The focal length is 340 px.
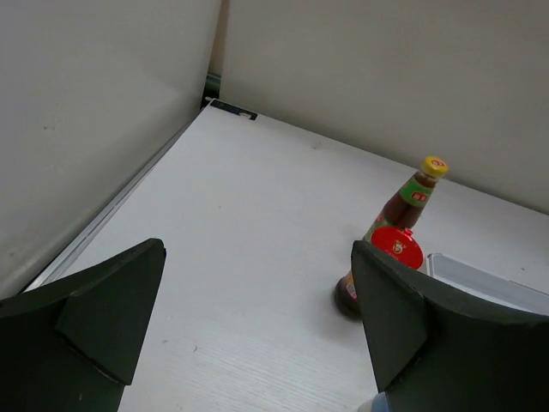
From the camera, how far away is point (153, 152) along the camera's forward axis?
2.195ft

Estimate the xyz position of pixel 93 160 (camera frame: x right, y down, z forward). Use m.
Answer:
(-0.256, -0.071, 0.492)

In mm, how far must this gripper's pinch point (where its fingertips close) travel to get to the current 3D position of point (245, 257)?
359

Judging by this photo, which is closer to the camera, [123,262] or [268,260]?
[123,262]

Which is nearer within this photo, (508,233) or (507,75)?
(507,75)

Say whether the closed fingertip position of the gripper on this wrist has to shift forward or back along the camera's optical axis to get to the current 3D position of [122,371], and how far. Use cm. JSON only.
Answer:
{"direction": "back", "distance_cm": 3.9}

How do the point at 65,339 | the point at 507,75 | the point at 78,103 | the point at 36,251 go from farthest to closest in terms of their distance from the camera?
the point at 507,75
the point at 36,251
the point at 78,103
the point at 65,339

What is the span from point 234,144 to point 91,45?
0.33m

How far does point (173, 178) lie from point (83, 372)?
517mm

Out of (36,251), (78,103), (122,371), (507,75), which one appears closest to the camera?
(122,371)

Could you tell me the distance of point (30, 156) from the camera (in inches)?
14.73

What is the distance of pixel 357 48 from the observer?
67.2cm

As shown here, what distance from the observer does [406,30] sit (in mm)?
628

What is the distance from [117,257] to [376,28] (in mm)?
688

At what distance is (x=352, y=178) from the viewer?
0.70 meters

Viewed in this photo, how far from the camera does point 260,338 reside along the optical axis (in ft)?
1.39

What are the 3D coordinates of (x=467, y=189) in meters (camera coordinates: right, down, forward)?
(0.465, -0.047, 0.777)

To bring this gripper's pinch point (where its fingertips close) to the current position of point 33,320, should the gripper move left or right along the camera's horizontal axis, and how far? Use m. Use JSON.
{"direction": "left", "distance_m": 0.044}

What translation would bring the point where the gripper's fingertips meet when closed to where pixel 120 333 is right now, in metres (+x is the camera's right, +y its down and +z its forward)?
(-0.043, 0.024, -0.040)

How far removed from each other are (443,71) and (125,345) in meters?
0.74

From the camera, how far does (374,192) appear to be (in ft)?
2.25

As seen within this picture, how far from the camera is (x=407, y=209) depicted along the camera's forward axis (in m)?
0.48

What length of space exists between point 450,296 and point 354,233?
51.9 cm

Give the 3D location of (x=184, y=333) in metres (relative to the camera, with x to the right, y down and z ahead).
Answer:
(-0.102, 0.150, 0.406)

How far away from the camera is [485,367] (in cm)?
5.7

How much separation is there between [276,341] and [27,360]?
38.6 centimetres

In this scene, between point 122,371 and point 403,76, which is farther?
point 403,76
